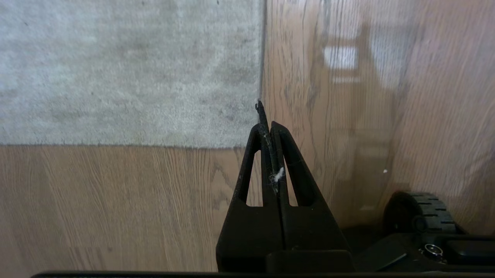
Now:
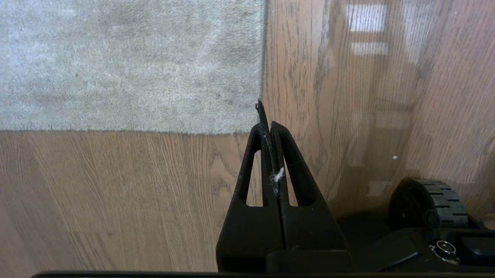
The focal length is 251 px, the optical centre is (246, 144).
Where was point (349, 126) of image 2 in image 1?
[341, 141]
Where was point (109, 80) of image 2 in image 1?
[121, 98]
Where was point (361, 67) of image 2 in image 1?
[349, 87]
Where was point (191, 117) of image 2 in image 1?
[195, 132]
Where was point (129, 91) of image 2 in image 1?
[139, 108]
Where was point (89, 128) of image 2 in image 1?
[99, 142]
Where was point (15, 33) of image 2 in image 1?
[41, 57]
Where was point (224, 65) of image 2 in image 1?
[226, 85]
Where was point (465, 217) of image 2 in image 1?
[453, 225]
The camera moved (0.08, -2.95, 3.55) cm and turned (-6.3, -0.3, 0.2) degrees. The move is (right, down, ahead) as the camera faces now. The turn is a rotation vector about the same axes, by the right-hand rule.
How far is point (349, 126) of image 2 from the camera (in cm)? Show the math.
Same point in image 1: (341, 141)
Lens distortion: small
Corrected for the turn = (341, 141) rotated by (6.3, 0.3, -0.2) degrees = (343, 113)
Shift in y = 113 - 126 = -13 px
Pixels from centre = 113 - 144 = -31 px
Depth = (focal length * move down - pixels from centre * move ahead) / shift = (251 * (-2.95) - (-31) * 3.55) / (-13) = (-740.45 - (-110.05)) / (-13) = -630.4 / (-13) = 48.5 cm
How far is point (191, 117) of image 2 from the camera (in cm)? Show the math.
Same point in image 1: (195, 132)
Lens distortion: small
Corrected for the turn = (195, 132) rotated by (6.3, 0.3, -0.2) degrees = (196, 104)
Shift in y = 104 - 117 = -13 px
Pixels from centre = 104 - 144 = -40 px
Depth = (focal length * move down - pixels from centre * move ahead) / shift = (251 * (-2.95) - (-40) * 3.55) / (-13) = (-740.45 - (-142)) / (-13) = -598.45 / (-13) = 46.0 cm
